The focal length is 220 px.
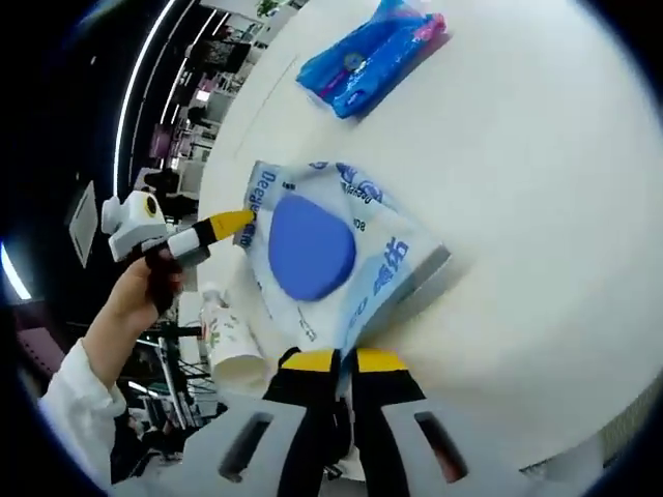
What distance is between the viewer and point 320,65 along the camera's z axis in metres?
0.134

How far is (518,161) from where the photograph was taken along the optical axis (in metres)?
0.071

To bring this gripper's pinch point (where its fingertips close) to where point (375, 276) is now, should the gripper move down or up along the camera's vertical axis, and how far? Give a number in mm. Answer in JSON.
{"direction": "up", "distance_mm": 43}

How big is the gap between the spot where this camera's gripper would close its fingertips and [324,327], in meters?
0.026

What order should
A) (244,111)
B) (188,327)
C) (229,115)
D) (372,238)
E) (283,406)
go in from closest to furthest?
(283,406) → (372,238) → (244,111) → (188,327) → (229,115)

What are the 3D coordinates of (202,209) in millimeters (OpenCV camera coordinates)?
(-539, -166, 713)

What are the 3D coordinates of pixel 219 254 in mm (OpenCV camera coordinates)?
(-258, 3, 410)

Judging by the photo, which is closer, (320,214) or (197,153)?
(320,214)

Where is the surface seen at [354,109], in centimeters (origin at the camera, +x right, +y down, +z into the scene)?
(1.0, -11.0, 14.2)

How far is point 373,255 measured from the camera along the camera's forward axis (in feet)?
0.389

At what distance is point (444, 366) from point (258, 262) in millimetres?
191

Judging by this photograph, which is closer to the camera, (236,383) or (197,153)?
(236,383)

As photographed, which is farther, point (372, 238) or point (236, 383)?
point (236, 383)

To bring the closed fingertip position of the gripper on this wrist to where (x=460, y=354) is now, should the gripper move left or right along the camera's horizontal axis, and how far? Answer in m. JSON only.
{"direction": "right", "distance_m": 0.046}

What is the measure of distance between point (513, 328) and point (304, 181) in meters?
0.177

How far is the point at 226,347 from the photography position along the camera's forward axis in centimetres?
19.4

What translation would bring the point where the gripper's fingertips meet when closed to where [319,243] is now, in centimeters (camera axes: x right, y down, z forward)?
(-2.7, -6.1, 2.3)

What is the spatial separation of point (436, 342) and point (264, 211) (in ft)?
0.657

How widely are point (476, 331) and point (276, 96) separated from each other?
0.419m

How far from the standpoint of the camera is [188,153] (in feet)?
8.397

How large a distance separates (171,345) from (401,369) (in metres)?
0.724

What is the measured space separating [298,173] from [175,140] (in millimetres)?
3765

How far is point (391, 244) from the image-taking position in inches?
4.29

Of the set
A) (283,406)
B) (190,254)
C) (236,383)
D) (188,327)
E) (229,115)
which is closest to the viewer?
(283,406)

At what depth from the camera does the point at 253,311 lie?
255 millimetres

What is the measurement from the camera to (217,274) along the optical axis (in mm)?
414

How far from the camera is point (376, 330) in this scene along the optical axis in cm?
12.4
